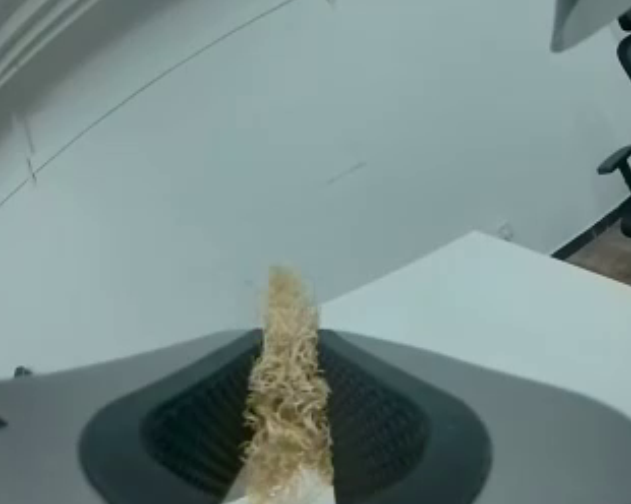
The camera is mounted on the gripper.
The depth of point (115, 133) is 165.2 centimeters.
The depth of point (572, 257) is 164.1 centimeters.
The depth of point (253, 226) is 171.9 centimeters.
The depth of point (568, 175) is 153.1 centimeters.
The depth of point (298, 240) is 172.2 centimeters.
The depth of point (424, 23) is 139.6 centimeters.
